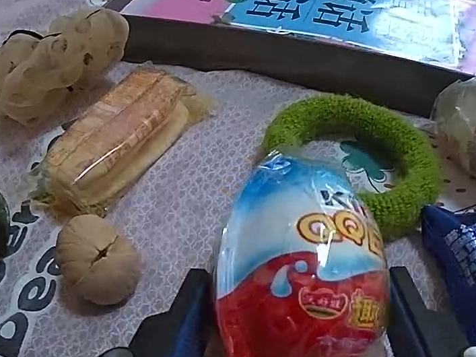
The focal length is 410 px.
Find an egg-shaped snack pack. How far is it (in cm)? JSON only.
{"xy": [304, 273], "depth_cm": 9.2}
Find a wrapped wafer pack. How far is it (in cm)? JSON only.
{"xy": [129, 139], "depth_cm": 16.6}
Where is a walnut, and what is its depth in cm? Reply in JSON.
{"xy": [99, 260], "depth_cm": 11.8}
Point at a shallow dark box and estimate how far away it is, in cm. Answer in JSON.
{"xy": [304, 65], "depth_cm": 22.1}
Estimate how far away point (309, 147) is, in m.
0.191
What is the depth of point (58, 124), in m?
0.196
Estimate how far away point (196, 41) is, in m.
0.225
